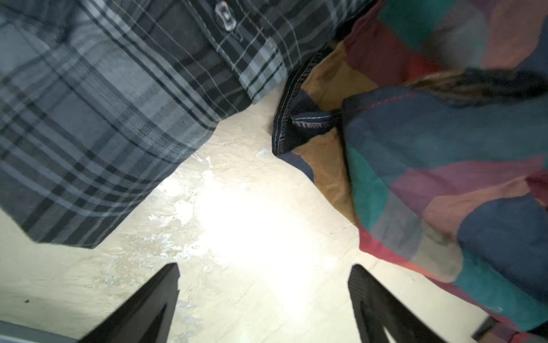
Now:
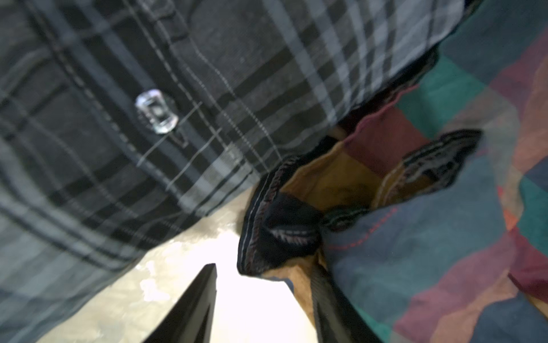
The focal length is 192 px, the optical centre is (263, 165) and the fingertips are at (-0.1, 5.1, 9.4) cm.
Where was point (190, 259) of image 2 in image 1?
[236, 154]
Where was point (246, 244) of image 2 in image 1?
[277, 137]
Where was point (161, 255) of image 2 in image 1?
[216, 151]
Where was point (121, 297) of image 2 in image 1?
[188, 184]
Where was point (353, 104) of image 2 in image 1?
[348, 11]
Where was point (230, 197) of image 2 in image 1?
[267, 86]
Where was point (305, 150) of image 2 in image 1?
[316, 47]
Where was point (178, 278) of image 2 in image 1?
[229, 170]
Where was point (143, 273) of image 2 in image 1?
[204, 166]
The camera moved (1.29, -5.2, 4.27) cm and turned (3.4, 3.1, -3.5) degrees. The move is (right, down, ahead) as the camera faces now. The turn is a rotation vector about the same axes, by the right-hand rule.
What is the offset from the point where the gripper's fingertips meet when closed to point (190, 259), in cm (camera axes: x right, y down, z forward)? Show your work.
Same point in image 1: (236, 154)
Lens distortion: small
With the camera's turn undone = (236, 154) rotated by (-3.4, -3.1, 3.5) degrees = (226, 163)
Disparity in y = 163 - 259 = -96 px
Pixels from centre = 163 - 165 = -2 px
Depth = (focal length · move down - pixels from centre · move ahead) / disparity = (192 · (-5.2) - (-2) · 4.27) / (-96) = (-998.4 - (-8.54)) / (-96) = -989.86 / (-96) = 10.3 cm
Right of the camera ≈ -3.9 cm
Down from the camera ≈ 4.7 cm
From the fingertips = (right, down, depth) - fingertips = (-3.9, 4.7, 10.3) - (-0.1, 5.1, 9.4) = (-3.8, -0.4, 0.9) cm
Would closing now pinch that exact spot? maybe
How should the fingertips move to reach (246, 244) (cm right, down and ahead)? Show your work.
Same point in image 1: (277, 137)
Lens distortion: small, but non-square pixels can throw off triangulation
Depth ≈ 10.0 cm
Right of the camera ≈ -0.8 cm
Down from the camera ≈ 3.8 cm
From the fingertips = (right, down, depth) - fingertips = (-0.8, 3.8, 10.0) - (-0.1, 5.1, 9.4) = (-0.7, -1.3, 0.6) cm
Would closing now pinch that exact spot? maybe
